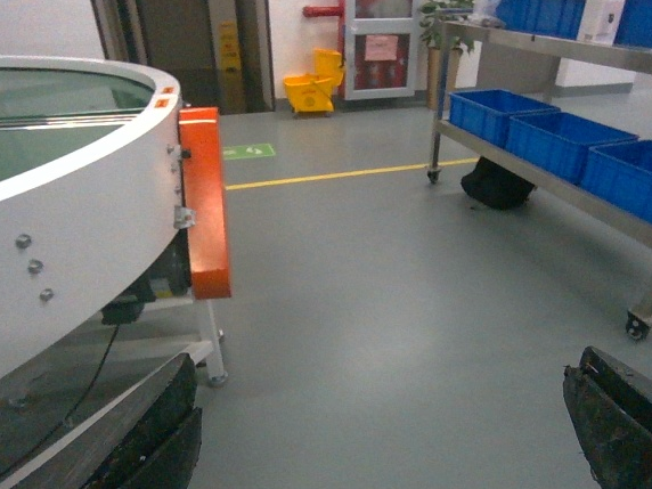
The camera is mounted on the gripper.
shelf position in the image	<570, 49>
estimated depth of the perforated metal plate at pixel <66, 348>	Not found.
